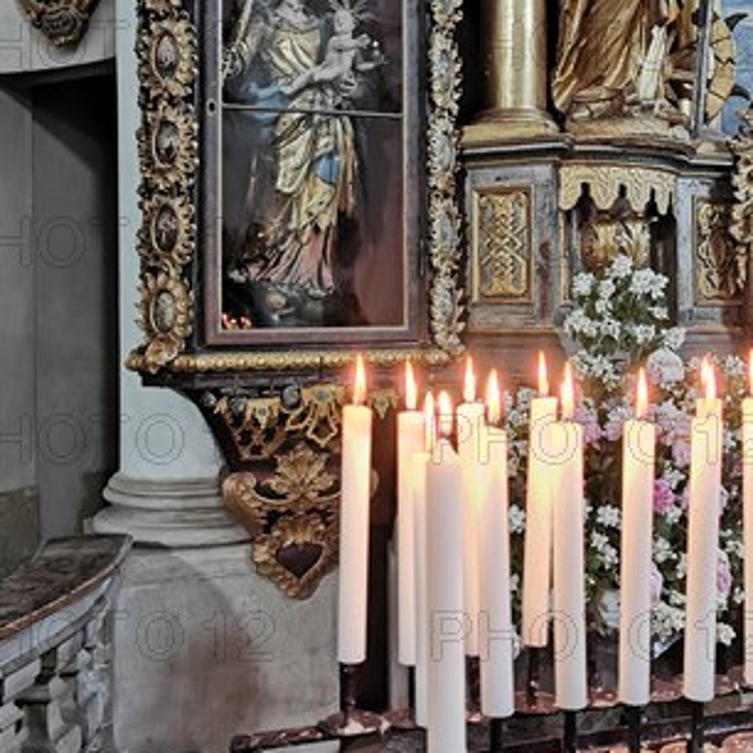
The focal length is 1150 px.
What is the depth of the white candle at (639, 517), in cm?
124.3
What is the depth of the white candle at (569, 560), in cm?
124.0
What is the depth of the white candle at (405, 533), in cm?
139.9
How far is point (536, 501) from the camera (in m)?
1.430
